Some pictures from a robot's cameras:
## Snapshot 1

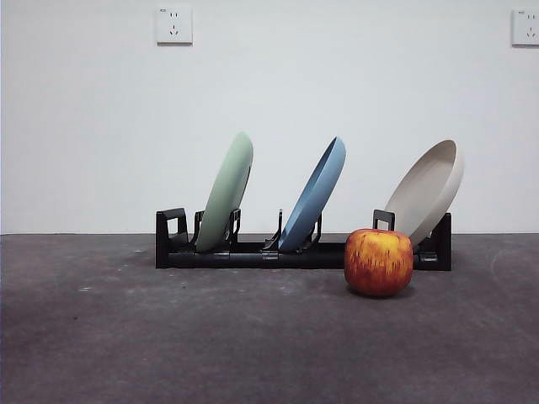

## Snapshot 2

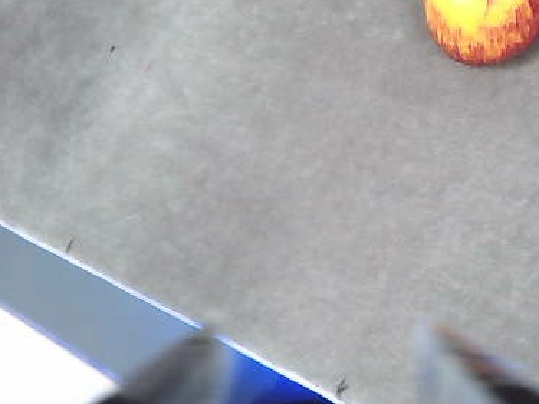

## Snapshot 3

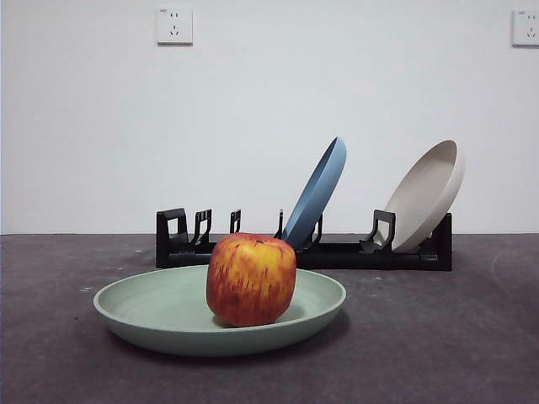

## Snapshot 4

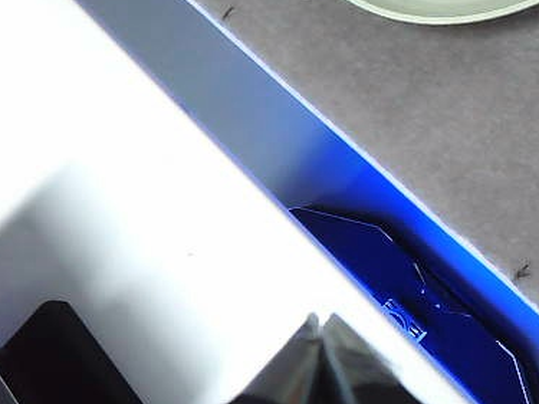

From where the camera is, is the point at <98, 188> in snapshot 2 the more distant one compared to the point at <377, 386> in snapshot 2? yes
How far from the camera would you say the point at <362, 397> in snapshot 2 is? 0.335 meters
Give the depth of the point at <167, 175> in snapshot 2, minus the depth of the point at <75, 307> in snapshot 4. 0.058 meters
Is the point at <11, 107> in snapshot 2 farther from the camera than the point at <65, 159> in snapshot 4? yes
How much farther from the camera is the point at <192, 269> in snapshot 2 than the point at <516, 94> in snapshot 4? 0.102 meters
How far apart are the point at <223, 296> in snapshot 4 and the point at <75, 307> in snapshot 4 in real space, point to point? 0.096 meters
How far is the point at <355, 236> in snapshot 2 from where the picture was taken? 0.370 meters
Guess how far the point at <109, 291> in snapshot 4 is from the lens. 0.376 meters
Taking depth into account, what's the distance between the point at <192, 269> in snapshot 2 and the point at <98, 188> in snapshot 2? 0.104 meters
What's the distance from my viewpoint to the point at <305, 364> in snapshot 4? 0.108 meters
